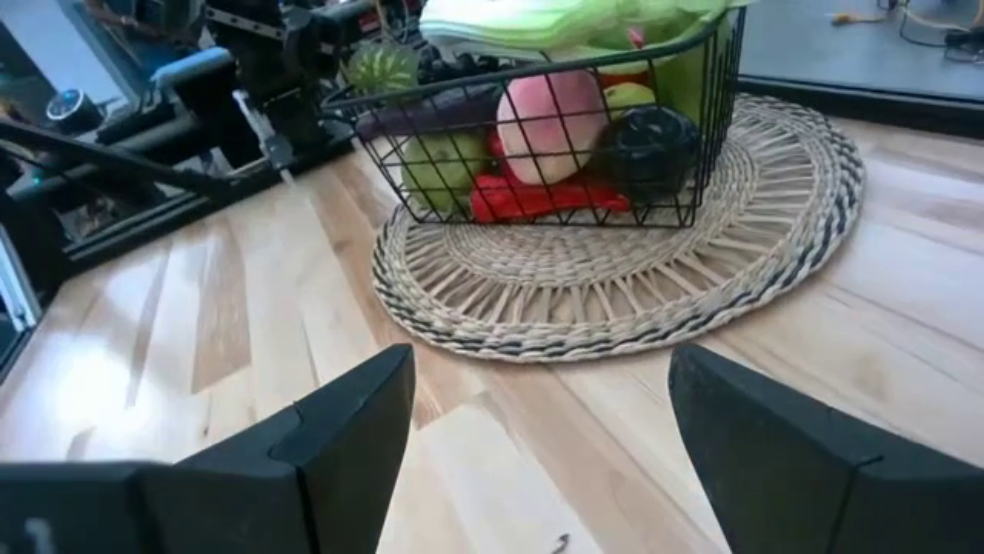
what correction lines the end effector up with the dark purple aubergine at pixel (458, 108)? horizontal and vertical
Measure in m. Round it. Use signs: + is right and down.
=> -0.04, -0.04
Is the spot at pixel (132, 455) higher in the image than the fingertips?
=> no
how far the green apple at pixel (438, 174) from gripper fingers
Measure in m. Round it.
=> 0.32
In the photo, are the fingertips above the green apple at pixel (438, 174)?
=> no
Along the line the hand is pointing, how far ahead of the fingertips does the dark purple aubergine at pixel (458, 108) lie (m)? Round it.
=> 0.30
